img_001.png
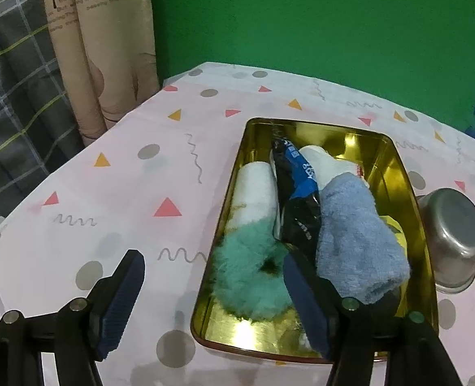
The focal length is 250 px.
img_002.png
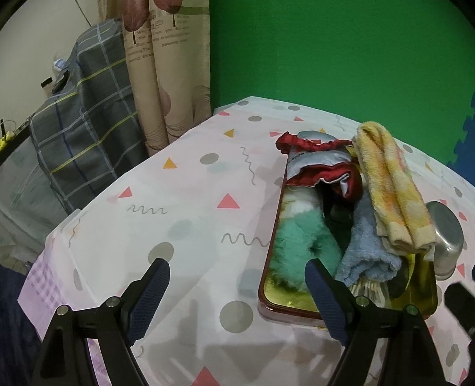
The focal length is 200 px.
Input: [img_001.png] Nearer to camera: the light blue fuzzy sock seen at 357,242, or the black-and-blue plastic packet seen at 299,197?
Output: light blue fuzzy sock
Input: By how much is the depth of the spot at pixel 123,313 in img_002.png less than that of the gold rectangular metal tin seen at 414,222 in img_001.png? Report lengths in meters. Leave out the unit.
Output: 0.125
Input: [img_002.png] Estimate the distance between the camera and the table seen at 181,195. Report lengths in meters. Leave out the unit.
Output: 0.270
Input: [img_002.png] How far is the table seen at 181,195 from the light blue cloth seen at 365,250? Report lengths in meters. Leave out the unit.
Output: 0.233
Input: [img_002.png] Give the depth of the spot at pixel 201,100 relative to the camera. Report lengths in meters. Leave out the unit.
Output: 0.553
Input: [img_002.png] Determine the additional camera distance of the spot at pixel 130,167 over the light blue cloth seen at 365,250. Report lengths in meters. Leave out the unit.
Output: 0.554
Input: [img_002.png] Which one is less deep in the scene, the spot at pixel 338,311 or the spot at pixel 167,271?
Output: spot at pixel 338,311
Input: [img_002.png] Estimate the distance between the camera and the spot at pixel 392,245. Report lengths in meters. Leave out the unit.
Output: 0.110
